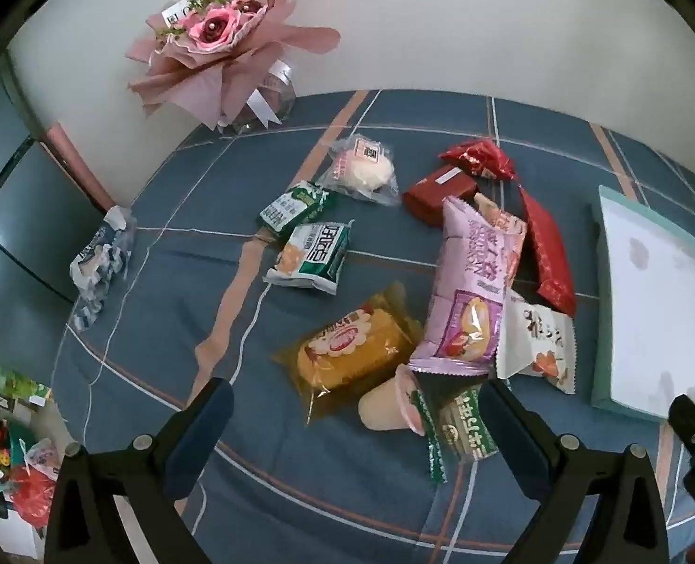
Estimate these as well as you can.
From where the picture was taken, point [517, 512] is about 12 cm away.
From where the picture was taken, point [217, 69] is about 29 cm away.
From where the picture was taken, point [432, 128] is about 33 cm away.
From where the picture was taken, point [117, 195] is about 44 cm away.
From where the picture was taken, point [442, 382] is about 18 cm away.
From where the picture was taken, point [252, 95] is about 35 cm away.
